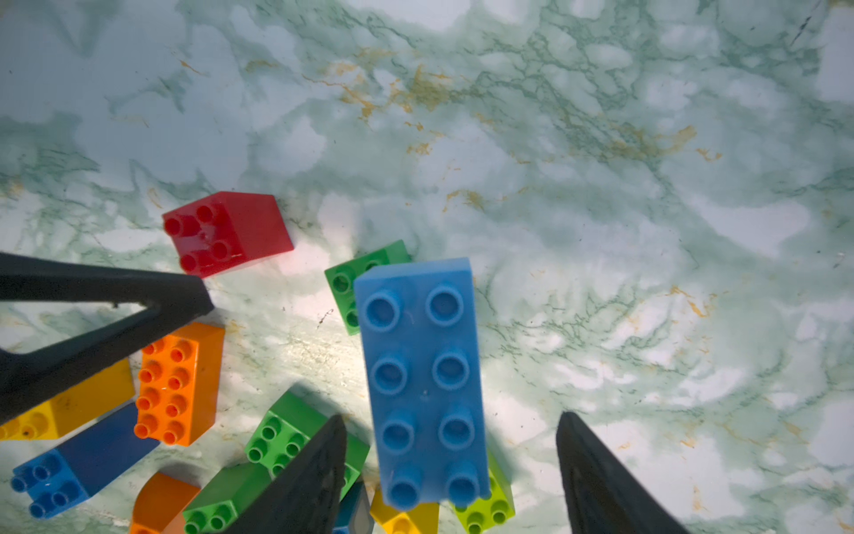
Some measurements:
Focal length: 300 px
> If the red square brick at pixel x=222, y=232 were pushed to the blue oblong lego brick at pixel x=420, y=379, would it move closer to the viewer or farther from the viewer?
closer
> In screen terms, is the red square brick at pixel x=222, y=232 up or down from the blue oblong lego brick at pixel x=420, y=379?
up
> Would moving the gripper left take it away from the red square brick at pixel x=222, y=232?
no
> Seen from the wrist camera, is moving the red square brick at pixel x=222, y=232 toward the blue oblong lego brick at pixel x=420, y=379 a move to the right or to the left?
right
